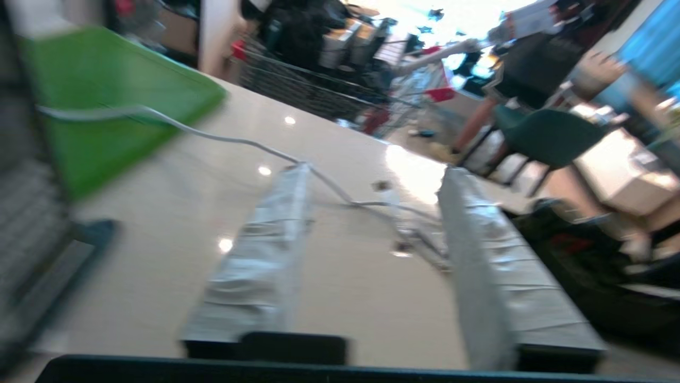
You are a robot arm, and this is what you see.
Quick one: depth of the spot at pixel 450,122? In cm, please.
251.3
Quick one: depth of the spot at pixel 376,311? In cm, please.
45.1
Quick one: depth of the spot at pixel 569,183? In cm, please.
277.2
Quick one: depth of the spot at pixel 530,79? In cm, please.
192.5
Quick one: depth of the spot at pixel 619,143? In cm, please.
265.9
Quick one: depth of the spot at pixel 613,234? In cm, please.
58.2
